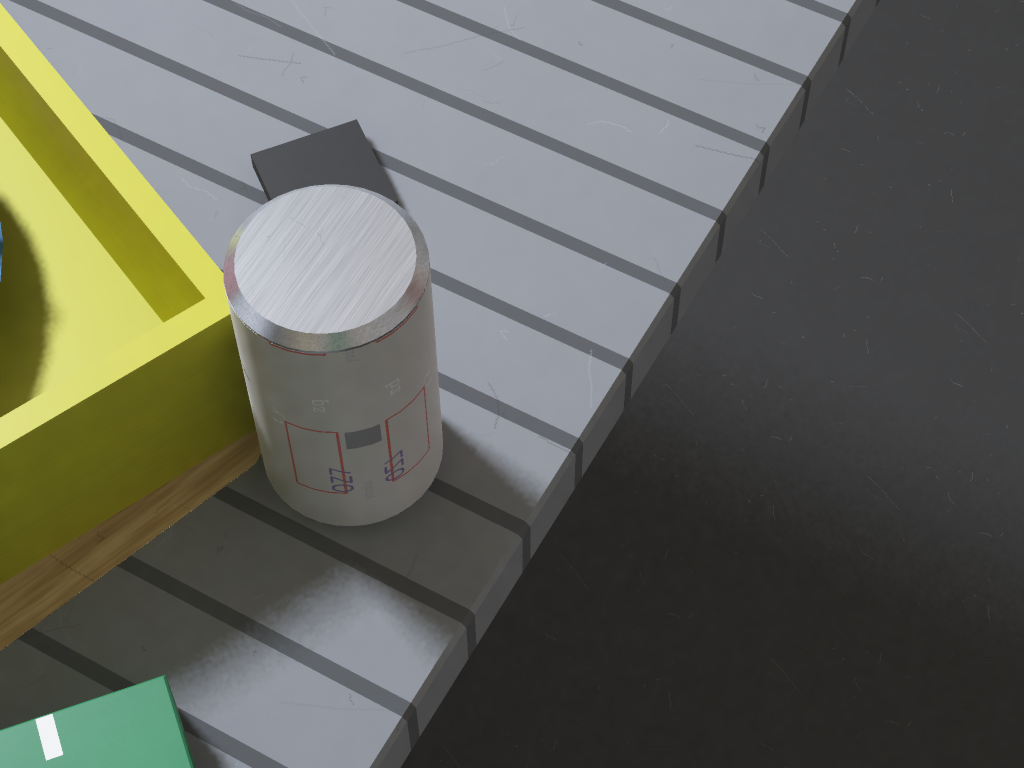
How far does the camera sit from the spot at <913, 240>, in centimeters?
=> About 187.9 centimeters.
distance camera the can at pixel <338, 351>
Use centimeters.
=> About 62.4 centimeters.
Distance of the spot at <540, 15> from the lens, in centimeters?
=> About 85.7 centimeters.
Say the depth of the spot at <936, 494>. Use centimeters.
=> About 173.2 centimeters.
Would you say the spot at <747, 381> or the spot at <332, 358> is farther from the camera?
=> The spot at <747, 381>.
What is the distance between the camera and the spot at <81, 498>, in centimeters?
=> About 70.6 centimeters.
